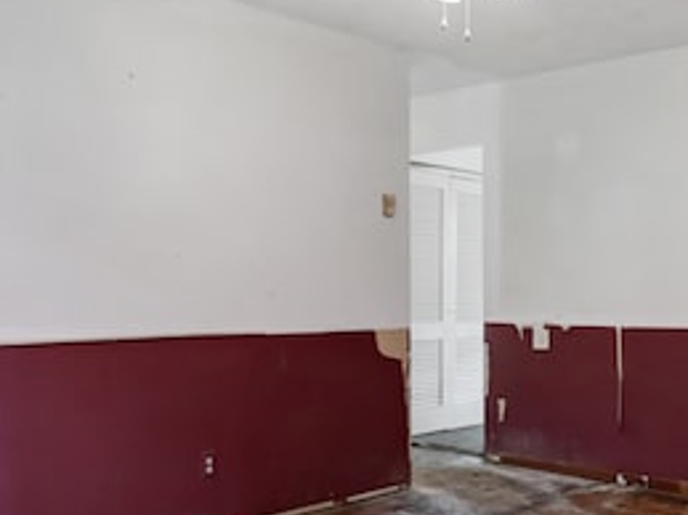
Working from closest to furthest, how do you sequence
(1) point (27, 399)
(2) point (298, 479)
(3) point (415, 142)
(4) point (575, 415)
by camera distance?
(1) point (27, 399) → (2) point (298, 479) → (4) point (575, 415) → (3) point (415, 142)

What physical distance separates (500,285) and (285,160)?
197cm

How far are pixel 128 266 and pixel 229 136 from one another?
2.68ft

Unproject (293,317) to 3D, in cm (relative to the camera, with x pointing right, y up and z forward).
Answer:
(-24, -31, 475)

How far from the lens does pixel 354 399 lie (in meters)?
4.98

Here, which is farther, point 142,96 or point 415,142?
point 415,142

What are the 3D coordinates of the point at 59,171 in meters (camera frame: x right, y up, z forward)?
(-1.15, 0.35, 3.93)

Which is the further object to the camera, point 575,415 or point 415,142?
point 415,142

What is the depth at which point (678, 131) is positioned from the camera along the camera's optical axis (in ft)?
16.7

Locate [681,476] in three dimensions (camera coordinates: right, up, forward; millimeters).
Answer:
(1930, -1254, 5004)

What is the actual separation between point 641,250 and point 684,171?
53cm

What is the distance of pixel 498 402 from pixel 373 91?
7.33ft

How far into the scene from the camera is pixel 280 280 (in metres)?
4.70

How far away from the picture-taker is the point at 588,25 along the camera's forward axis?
469cm

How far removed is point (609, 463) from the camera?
210 inches

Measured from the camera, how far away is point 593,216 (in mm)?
5495

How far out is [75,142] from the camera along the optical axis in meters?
3.98

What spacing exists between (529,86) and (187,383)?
9.89 feet

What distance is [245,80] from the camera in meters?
4.57

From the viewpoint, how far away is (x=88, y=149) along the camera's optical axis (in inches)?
158

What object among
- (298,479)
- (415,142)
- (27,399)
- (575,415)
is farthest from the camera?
(415,142)

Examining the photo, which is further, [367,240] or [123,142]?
[367,240]

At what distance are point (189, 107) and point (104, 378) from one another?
4.22 feet
